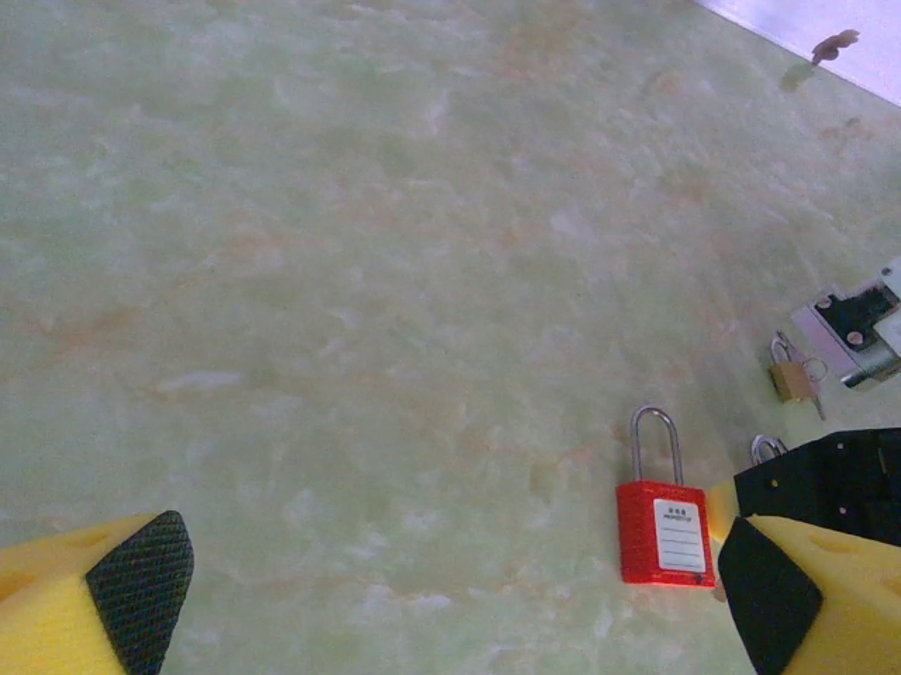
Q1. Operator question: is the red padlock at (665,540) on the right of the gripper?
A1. yes

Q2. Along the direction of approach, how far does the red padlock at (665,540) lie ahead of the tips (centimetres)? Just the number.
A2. 10.6

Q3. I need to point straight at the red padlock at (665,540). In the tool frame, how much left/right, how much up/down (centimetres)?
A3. right: 9.4, down: 13.0

